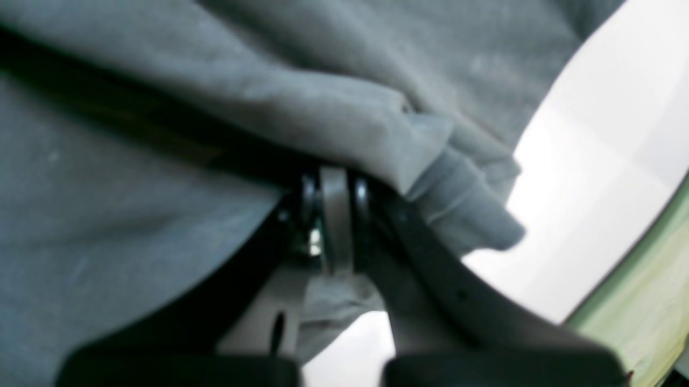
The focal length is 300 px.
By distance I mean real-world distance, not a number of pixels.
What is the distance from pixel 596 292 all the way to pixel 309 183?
28.1cm

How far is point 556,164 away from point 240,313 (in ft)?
0.56

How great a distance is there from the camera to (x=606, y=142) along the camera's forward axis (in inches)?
6.54

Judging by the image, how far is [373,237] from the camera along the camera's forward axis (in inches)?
3.58

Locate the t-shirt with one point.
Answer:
(376, 134)

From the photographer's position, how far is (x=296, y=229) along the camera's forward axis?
8.1 centimetres

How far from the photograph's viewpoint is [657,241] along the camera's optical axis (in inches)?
9.84

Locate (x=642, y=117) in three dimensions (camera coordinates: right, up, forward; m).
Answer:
(0.174, 0.045, 0.170)

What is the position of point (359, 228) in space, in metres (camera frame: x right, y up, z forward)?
(0.005, -0.011, 0.094)

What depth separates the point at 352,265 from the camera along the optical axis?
9.9 cm

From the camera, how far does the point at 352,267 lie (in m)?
0.10

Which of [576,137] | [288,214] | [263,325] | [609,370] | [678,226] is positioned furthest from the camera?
[678,226]

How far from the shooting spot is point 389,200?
0.09 m

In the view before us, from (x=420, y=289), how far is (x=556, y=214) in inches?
6.26

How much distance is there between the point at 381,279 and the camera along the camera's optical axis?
0.09 m

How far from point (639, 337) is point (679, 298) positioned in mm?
64

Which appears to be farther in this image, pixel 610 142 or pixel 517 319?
pixel 610 142

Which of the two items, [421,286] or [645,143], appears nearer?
[421,286]
